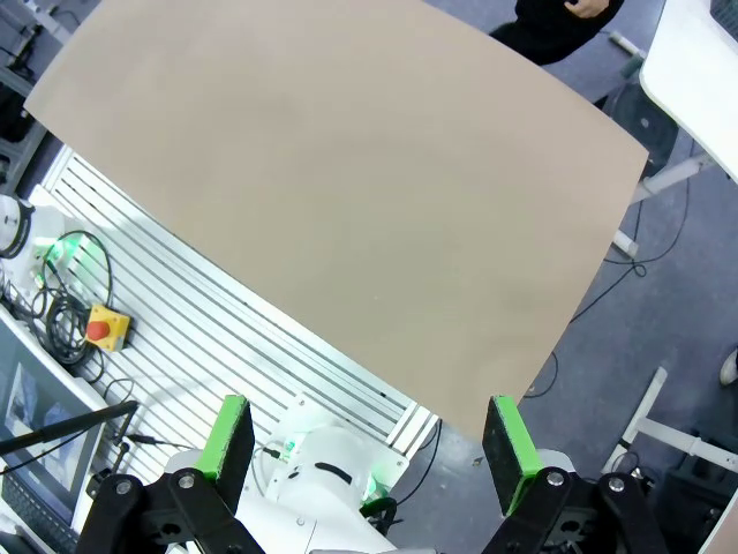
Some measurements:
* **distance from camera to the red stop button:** 67 cm
